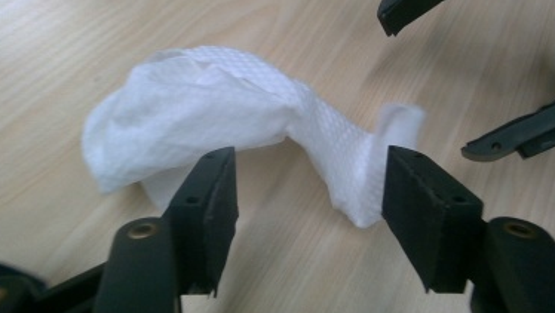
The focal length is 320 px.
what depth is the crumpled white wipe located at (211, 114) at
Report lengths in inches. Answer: 4.0 inches or so.
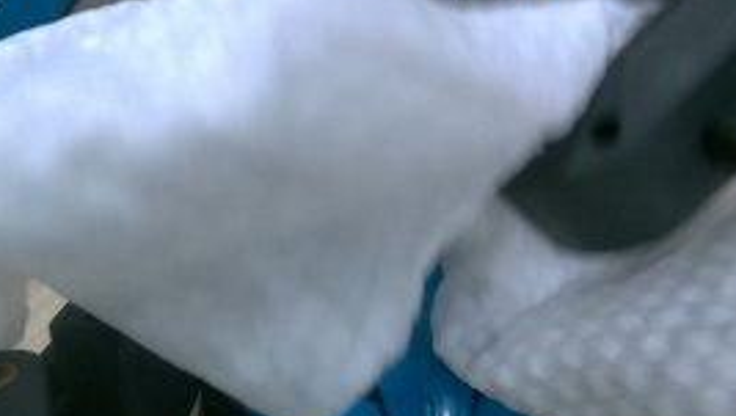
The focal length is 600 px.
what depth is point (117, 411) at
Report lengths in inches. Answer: 2.4 inches or so.
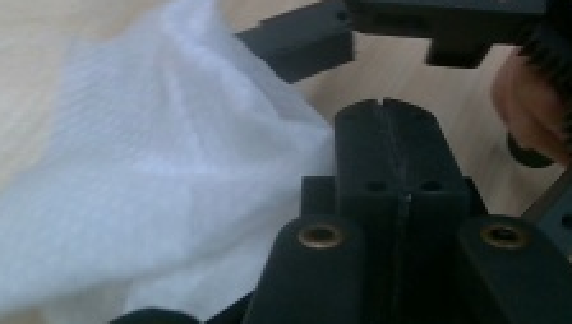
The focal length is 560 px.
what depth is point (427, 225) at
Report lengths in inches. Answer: 2.8 inches or so.
